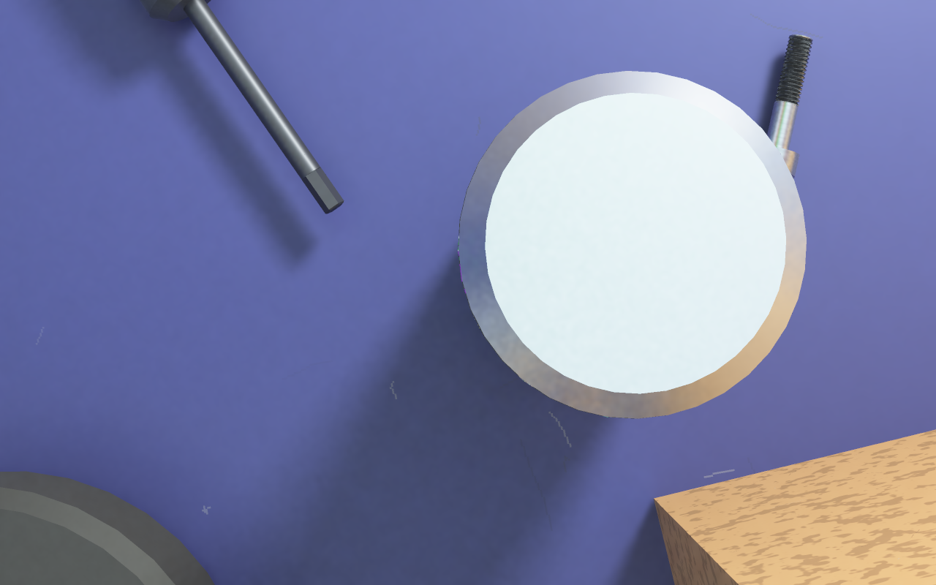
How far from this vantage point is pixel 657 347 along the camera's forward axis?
20.5 centimetres

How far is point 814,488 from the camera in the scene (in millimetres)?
300

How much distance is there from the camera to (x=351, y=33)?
0.341m

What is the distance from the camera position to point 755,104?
340mm

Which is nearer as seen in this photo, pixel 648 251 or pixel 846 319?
pixel 648 251

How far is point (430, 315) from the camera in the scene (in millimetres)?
339

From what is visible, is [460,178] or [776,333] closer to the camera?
[776,333]

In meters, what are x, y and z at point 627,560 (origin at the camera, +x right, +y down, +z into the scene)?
(0.039, 0.066, 0.338)

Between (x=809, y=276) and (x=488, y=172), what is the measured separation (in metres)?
0.155

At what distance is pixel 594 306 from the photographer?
0.673 ft

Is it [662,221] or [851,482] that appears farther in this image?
[851,482]

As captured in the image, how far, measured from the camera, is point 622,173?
0.674ft

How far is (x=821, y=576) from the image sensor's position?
222 millimetres

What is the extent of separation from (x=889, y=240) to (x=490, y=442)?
0.110 metres

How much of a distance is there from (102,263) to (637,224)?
177 mm

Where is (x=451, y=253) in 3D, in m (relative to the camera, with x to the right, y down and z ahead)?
(-0.004, -0.010, 0.340)
